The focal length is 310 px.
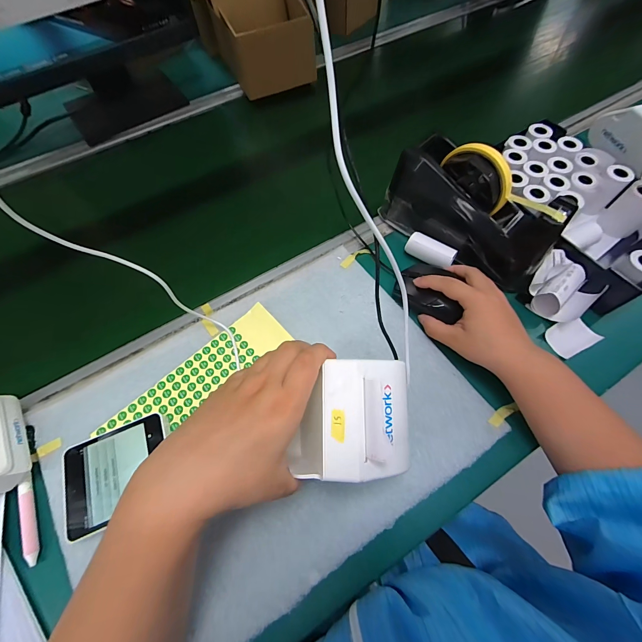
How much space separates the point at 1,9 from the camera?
43.0 cm

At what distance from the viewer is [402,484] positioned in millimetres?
296

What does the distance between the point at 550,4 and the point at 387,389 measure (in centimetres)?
151.2

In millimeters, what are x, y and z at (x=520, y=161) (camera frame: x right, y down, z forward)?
(260, -208, 403)

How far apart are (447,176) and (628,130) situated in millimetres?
285

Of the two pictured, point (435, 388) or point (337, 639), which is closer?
point (337, 639)

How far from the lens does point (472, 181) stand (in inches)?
13.86

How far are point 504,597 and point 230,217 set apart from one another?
0.572m

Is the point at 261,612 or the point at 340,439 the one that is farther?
the point at 261,612

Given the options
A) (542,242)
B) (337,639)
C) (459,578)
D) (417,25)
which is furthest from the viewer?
(417,25)

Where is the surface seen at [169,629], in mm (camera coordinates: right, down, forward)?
(-96, 197, 197)

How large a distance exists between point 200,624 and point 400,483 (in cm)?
20.4

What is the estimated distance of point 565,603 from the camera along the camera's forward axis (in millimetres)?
204

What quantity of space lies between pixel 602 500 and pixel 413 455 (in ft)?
0.486

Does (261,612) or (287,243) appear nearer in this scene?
(261,612)

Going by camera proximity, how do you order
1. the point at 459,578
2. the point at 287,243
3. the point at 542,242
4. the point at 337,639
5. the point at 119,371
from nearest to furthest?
the point at 337,639 < the point at 459,578 < the point at 542,242 < the point at 119,371 < the point at 287,243

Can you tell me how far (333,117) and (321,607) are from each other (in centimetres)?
36.7

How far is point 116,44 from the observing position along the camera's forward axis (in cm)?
52.4

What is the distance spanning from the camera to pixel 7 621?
0.257 m

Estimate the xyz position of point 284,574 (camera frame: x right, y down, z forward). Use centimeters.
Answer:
(-3.2, 22.0, 26.8)

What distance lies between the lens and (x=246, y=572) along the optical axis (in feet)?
0.889

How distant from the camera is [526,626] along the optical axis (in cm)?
18.3

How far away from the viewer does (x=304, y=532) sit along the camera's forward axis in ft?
0.925
